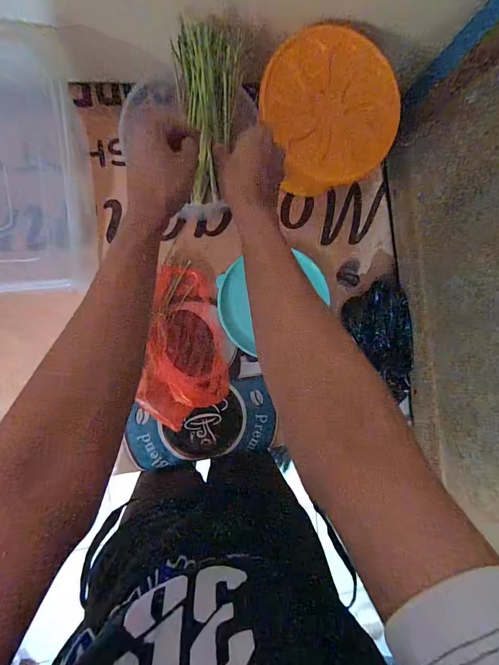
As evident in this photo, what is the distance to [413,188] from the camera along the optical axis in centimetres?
53.1

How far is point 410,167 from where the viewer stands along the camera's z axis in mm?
532

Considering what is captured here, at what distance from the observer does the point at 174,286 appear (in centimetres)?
53.4

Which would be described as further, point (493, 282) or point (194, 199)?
point (194, 199)

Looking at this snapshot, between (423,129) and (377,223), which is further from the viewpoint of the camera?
(377,223)

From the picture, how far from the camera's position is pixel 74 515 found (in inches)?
9.08

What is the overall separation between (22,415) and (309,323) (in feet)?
0.734

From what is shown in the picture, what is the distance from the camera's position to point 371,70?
1.467 ft

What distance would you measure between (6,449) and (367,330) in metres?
0.501

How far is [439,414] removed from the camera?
53.9 cm

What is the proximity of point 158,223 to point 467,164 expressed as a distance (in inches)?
16.39

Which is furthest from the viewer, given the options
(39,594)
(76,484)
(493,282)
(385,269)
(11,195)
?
(385,269)

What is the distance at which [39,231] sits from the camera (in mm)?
524

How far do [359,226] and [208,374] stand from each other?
14.63 inches

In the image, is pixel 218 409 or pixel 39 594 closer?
pixel 39 594

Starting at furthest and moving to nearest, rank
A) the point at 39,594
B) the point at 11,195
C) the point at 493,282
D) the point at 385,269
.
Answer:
the point at 385,269 > the point at 11,195 > the point at 493,282 > the point at 39,594

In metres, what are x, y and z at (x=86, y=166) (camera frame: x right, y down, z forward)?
(-0.255, -0.260, 0.519)

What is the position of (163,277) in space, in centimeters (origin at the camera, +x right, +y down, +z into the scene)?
(-13.7, -8.8, 52.7)

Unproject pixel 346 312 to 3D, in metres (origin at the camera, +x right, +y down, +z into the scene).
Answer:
(0.165, -0.033, 0.564)

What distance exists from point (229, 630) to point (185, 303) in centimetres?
41.8

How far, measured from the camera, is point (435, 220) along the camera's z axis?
0.502 metres

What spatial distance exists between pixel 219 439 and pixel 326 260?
14.13 inches

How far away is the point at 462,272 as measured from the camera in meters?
0.468
